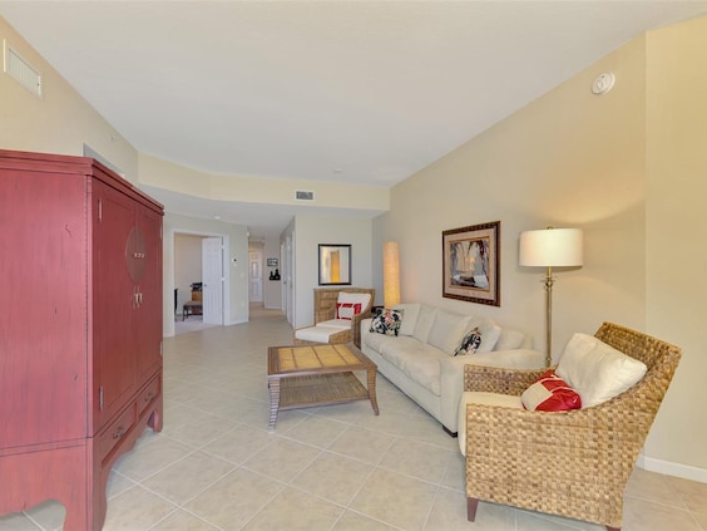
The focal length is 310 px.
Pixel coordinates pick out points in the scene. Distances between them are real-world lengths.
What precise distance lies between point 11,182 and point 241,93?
167cm

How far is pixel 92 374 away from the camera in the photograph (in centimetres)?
144

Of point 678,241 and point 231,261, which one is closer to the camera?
point 678,241

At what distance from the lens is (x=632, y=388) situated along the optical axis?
147cm

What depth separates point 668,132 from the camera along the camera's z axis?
193 centimetres

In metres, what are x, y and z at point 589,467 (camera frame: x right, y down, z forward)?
(1.11, 0.95, 1.47)

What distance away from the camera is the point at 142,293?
2.08 metres

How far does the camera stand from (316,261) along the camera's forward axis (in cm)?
633

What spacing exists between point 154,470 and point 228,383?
59.9 inches

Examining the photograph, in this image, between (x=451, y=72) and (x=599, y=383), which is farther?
(x=451, y=72)

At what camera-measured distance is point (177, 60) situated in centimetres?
207

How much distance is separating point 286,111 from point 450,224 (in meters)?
2.29

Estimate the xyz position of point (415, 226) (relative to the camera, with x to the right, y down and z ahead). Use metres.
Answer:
(0.95, -0.60, 4.75)

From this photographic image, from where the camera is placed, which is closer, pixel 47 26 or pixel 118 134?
pixel 47 26

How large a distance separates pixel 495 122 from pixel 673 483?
3008 millimetres

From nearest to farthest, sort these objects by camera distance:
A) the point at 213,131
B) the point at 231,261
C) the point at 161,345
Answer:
the point at 161,345 → the point at 213,131 → the point at 231,261

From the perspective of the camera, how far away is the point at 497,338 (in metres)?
2.73

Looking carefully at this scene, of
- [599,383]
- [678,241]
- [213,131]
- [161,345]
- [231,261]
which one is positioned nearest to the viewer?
[599,383]

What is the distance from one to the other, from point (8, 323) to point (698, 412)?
3.69 metres

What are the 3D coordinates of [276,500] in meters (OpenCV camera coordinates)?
(-0.44, 1.33, 1.75)

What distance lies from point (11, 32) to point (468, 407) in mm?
3302

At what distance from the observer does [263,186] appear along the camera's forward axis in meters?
4.94

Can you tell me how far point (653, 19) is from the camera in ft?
6.08
